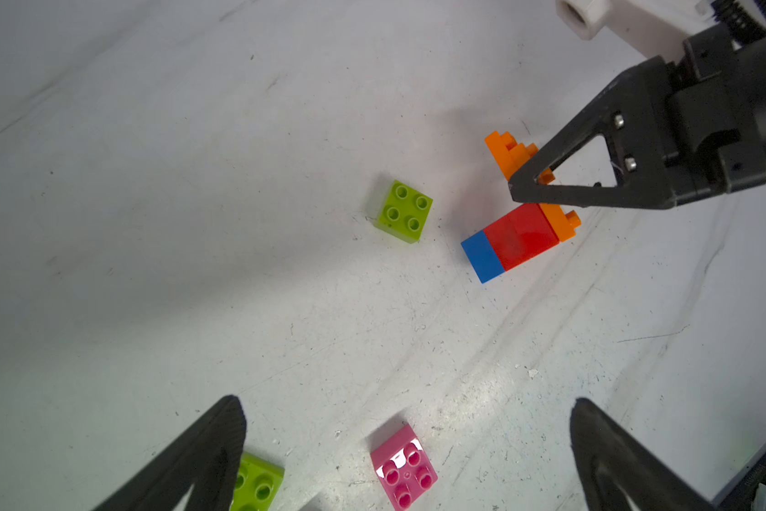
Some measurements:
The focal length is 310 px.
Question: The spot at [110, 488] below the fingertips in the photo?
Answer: Yes.

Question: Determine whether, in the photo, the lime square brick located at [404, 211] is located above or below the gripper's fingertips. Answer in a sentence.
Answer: The lime square brick located at [404, 211] appears above the gripper's fingertips in the photo.

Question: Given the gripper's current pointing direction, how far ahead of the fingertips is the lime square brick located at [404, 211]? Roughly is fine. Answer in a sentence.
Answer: The along-axis distance from the fingertips to the lime square brick located at [404, 211] works out to 0.13 metres.

